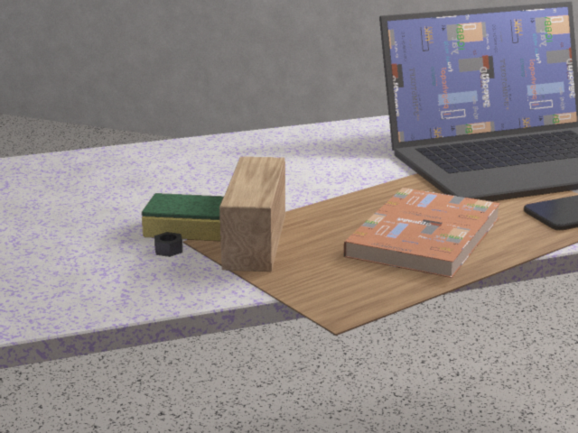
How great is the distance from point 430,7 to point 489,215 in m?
2.39

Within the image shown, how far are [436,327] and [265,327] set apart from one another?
0.44 meters

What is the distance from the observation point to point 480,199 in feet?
4.49

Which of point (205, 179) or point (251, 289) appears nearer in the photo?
point (251, 289)

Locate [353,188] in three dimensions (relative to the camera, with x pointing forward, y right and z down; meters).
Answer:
(1.432, 0.088, -0.038)

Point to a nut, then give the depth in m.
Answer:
[168,244], 1.223 m

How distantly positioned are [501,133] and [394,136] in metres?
0.18

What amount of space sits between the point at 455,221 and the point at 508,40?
0.45 meters

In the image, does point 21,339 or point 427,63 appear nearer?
point 21,339

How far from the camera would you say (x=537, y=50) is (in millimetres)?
1605

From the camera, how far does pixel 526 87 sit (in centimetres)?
160.3

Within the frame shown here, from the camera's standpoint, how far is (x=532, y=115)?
160.8 centimetres

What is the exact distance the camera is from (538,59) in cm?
160.7

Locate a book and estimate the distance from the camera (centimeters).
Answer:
(423,232), 123.5 centimeters

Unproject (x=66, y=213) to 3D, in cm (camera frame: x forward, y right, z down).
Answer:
(135.8, -28.9, -0.4)

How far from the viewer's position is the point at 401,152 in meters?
1.53

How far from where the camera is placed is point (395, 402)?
237.2cm

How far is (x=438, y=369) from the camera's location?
250.6 centimetres

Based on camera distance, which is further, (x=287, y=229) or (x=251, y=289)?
(x=287, y=229)
